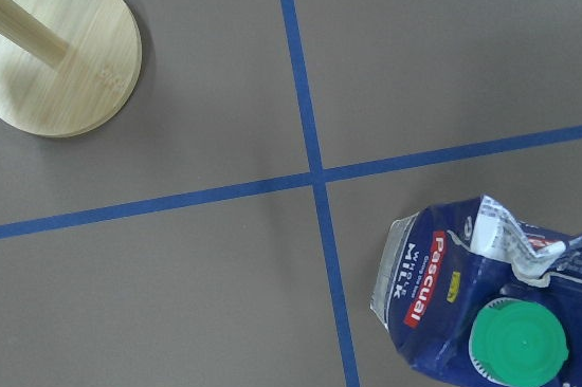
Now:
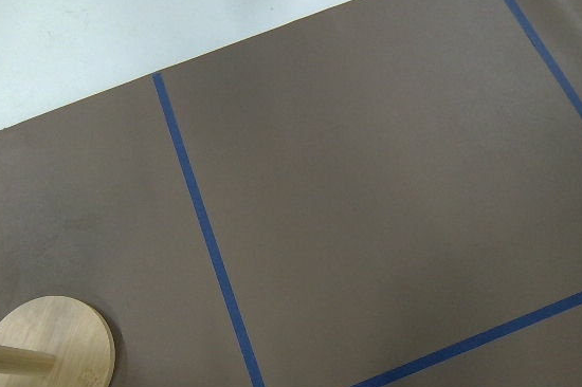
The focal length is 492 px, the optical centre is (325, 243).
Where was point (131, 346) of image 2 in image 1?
[162, 53]
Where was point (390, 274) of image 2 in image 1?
[493, 33]
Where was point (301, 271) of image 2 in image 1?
[385, 5]
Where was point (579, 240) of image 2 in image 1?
out of view
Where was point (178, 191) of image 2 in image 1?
out of view
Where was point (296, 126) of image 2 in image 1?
out of view
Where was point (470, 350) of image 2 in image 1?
[561, 142]
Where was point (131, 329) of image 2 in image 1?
[164, 32]
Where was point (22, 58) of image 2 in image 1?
out of view
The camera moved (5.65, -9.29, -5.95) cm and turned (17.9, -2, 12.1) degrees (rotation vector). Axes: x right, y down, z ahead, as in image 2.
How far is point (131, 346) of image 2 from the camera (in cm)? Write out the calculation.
Match in image 1: (162, 53)
Lens distortion: small
With the camera's turn undone = (162, 53) rotated by (-17.9, 2, -12.1) degrees = (171, 249)
Disparity in y = 249 - 346 = -97 px
Pixels from centre = 249 - 243 = 6 px
Depth = (focal length * move down - pixels from centre * move ahead) / disparity = (492 * (-9.29) - 6 * (-5.95)) / (-97) = (-4570.68 - (-35.7)) / (-97) = -4534.98 / (-97) = 46.8 cm
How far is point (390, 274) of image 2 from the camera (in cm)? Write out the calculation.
Match in image 1: (493, 33)
Lens distortion: small
With the camera's turn undone = (493, 33) rotated by (-17.9, 2, -12.1) degrees = (468, 167)
Disparity in y = 167 - 274 = -107 px
Pixels from centre = 167 - 243 = -76 px
Depth = (focal length * move down - pixels from centre * move ahead) / disparity = (492 * (-9.29) - (-76) * (-5.95)) / (-107) = (-4570.68 - 452.2) / (-107) = -5022.88 / (-107) = 46.9 cm
